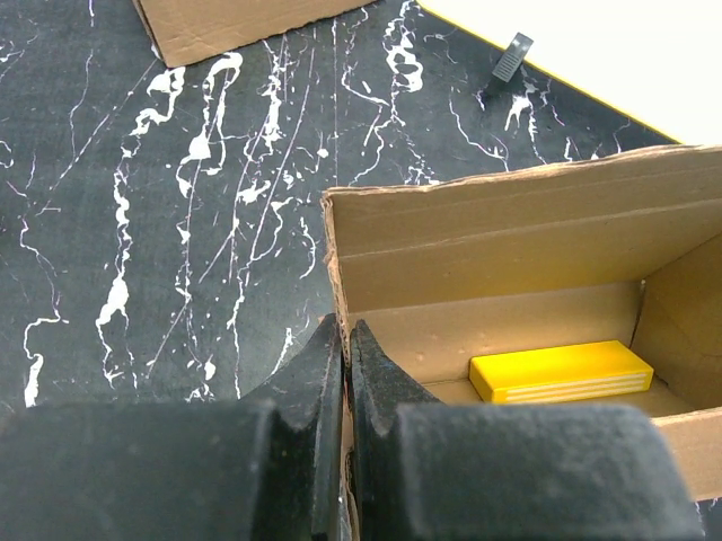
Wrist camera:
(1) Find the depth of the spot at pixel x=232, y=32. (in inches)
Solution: 12.1 in
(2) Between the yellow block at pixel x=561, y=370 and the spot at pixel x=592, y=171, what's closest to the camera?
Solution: The spot at pixel x=592, y=171
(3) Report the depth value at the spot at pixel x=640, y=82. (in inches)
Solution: 11.2 in
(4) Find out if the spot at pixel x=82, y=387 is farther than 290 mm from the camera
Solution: No
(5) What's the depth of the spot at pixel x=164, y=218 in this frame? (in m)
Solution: 0.268 m
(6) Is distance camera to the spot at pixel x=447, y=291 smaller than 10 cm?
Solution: No
